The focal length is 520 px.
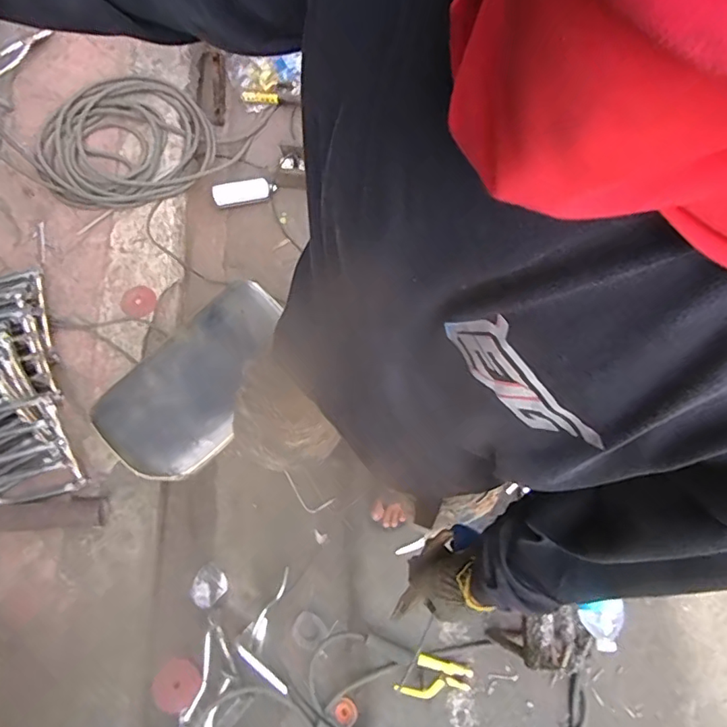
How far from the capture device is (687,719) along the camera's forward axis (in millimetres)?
1079

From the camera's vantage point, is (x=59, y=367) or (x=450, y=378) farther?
(x=59, y=367)

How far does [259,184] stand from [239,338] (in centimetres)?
61.0

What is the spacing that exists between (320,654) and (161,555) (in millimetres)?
432

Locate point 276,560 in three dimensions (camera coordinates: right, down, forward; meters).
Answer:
(-0.212, 0.481, 1.278)

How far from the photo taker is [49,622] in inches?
43.00

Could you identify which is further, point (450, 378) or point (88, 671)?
point (88, 671)

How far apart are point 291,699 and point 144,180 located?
52.49 inches

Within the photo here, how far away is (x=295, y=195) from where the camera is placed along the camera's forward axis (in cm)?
153.5

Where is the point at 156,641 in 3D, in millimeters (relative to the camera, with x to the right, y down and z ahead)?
(-463, 623, 1170)

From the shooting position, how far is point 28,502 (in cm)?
114.4

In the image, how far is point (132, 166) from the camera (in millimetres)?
1412

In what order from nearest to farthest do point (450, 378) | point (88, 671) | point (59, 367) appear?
1. point (450, 378)
2. point (88, 671)
3. point (59, 367)

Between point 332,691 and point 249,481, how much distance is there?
51.4cm

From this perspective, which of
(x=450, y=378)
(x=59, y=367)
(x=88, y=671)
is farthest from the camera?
(x=59, y=367)

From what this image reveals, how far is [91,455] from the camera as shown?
1199 millimetres

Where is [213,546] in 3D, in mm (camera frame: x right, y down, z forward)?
(-365, 445, 1270)

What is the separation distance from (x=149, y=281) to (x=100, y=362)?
236mm

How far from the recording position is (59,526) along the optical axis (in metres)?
1.126

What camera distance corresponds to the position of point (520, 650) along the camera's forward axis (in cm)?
101.2

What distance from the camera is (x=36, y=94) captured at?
4.973ft

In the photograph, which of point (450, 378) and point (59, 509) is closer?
point (450, 378)

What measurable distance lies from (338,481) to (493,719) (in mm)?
614
